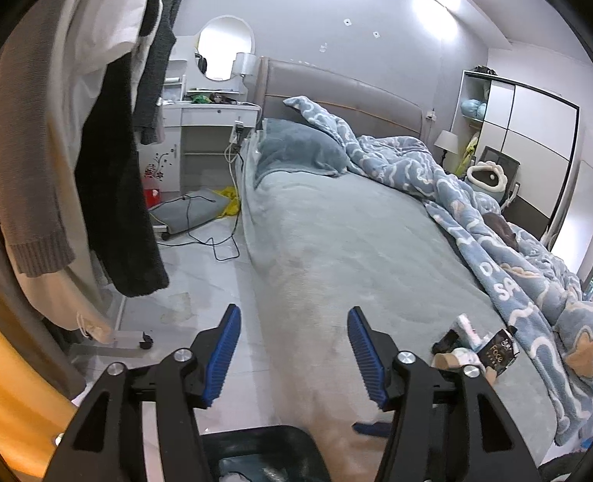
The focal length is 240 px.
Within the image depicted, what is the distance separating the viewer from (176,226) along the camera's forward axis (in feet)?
3.714

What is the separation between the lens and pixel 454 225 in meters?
0.634

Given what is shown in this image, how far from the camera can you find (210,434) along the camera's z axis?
255 mm

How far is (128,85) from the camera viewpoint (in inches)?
10.68

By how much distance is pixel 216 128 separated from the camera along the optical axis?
59.27 inches

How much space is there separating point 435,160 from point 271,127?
1.950 meters

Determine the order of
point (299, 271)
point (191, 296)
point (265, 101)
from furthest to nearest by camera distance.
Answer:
point (265, 101) → point (191, 296) → point (299, 271)

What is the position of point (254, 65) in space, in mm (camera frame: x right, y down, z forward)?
(-270, -1181, 1258)

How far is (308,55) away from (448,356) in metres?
1.989

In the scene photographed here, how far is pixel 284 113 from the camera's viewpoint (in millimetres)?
1435

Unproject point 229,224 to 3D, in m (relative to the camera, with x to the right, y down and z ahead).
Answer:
(-0.386, -0.098, 1.327)

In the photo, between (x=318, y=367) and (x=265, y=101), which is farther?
(x=265, y=101)

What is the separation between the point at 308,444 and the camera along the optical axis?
274 mm

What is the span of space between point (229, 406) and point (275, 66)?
1883mm

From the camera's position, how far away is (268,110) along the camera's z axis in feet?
4.661

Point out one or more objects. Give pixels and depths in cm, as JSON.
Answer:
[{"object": "rumpled blue quilt", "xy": [477, 241], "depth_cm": 55.4}]

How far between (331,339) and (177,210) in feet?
3.779

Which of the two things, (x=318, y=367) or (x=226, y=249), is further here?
(x=226, y=249)
